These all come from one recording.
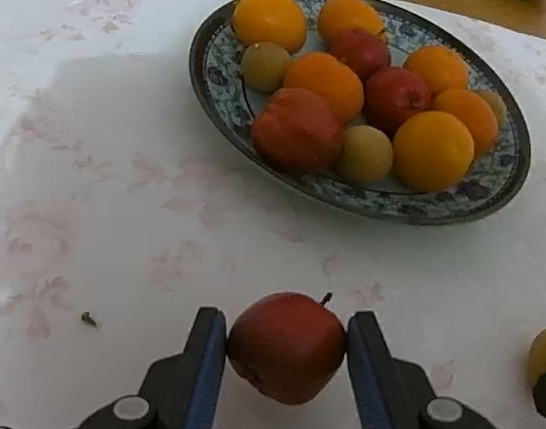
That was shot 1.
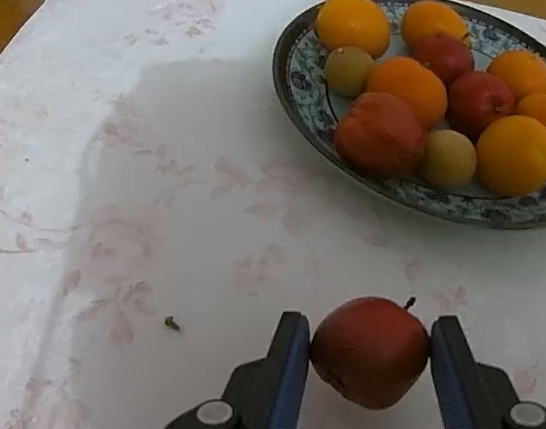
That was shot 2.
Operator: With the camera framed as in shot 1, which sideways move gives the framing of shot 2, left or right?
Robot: left
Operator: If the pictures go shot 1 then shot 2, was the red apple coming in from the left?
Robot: yes
